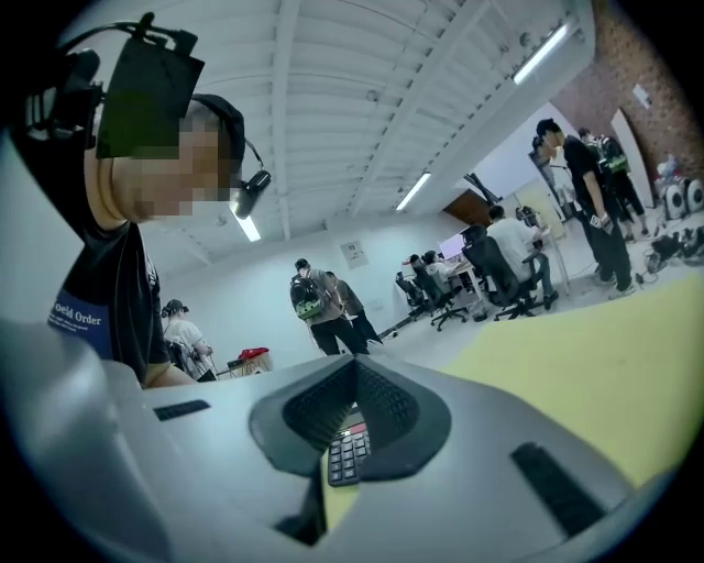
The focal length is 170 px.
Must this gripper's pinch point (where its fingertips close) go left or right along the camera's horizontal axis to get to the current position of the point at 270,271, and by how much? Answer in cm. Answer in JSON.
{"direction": "left", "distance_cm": 165.4}

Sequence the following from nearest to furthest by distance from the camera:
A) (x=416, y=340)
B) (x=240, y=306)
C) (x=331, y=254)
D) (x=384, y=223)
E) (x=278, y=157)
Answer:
(x=278, y=157) < (x=416, y=340) < (x=240, y=306) < (x=331, y=254) < (x=384, y=223)

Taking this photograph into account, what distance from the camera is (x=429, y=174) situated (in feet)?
8.426

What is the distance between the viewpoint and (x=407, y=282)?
11.087 ft

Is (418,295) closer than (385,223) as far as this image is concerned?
Yes

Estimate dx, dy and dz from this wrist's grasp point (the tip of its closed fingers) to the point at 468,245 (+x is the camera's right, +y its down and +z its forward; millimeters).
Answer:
(1146, -352, 1325)

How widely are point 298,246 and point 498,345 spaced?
11.643 ft

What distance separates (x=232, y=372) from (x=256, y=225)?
258.1cm

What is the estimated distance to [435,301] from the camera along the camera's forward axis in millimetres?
2298

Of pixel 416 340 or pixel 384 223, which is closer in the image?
pixel 416 340

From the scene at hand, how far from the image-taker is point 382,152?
6.931 feet

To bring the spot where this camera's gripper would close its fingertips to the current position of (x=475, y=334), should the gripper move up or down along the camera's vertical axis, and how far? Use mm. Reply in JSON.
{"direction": "down", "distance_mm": 649}

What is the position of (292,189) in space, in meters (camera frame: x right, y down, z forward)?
(-0.950, -1.362, 2.361)

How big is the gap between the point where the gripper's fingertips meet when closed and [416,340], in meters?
2.696

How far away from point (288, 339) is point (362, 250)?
95.41 inches

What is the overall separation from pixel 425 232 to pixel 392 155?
2.527m

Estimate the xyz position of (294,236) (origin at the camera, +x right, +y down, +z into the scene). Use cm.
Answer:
(-127.0, -85.5, 346.4)

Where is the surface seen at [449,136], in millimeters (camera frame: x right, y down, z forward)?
(1763, -2537, 2233)

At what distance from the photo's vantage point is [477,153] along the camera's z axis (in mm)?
2386

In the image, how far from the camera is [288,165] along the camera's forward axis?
189.2 centimetres

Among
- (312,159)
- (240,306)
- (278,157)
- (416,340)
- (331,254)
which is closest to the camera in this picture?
(278,157)

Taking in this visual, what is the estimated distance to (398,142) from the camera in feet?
7.025

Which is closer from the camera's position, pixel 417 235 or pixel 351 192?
pixel 351 192

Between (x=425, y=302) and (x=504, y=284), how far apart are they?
4.464 ft

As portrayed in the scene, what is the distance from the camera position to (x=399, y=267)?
3.862m

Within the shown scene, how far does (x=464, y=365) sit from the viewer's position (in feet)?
1.116

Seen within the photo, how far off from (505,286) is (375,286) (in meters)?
2.541
